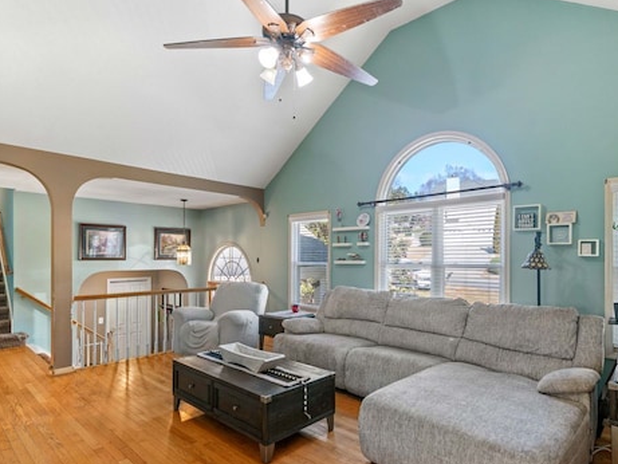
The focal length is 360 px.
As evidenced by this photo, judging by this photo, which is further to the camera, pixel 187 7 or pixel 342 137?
pixel 342 137

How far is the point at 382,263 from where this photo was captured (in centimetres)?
458

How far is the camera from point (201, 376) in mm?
2903

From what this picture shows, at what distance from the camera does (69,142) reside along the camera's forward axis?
433 cm

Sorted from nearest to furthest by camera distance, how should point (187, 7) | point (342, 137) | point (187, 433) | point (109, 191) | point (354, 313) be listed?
point (187, 433) → point (187, 7) → point (354, 313) → point (342, 137) → point (109, 191)

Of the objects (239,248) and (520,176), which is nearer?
(520,176)

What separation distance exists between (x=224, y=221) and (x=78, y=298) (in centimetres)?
346

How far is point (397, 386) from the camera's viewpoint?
7.77 ft

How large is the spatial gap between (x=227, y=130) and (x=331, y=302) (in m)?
2.65

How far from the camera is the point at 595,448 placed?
239cm

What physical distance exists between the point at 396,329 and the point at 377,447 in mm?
1535

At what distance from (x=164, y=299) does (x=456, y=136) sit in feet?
16.1

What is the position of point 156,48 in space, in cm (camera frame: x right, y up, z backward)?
(-143, 173, -363)

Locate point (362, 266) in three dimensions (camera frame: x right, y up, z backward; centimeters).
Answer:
(73, -46, -479)

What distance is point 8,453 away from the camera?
2573mm

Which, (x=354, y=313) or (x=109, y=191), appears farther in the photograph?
(x=109, y=191)

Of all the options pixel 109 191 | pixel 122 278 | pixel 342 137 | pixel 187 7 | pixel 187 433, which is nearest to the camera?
pixel 187 433

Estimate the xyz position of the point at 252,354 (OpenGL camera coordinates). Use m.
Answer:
(-0.45, -1.02, -3.02)

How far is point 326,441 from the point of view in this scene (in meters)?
2.61

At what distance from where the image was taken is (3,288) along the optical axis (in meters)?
6.41

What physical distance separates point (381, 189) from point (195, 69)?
8.19 ft

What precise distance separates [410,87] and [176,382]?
13.1 ft

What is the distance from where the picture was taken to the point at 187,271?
8.44 m
